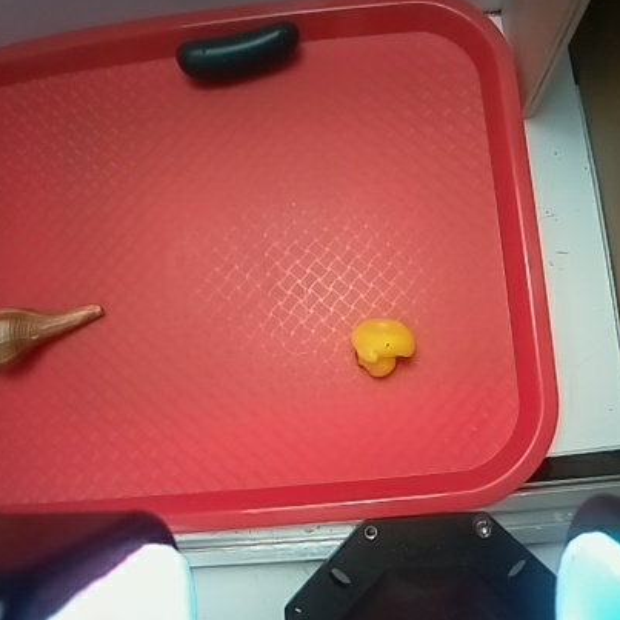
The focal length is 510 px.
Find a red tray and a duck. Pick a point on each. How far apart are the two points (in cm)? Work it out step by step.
Red tray: at (200, 168), depth ~ 30.7 cm
Duck: at (383, 348), depth ~ 28.1 cm
Gap across the image ~ 15.7 cm
Depth gap = 30.7 - 28.1 = 2.6 cm
Straight-line distance = sqrt(gap across the image**2 + depth gap**2) = sqrt(15.7**2 + 2.6**2) = 15.9 cm
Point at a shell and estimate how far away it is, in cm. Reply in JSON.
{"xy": [22, 334], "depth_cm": 28.6}
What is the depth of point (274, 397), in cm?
29.5
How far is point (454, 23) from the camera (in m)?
0.30
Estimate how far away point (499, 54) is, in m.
0.30
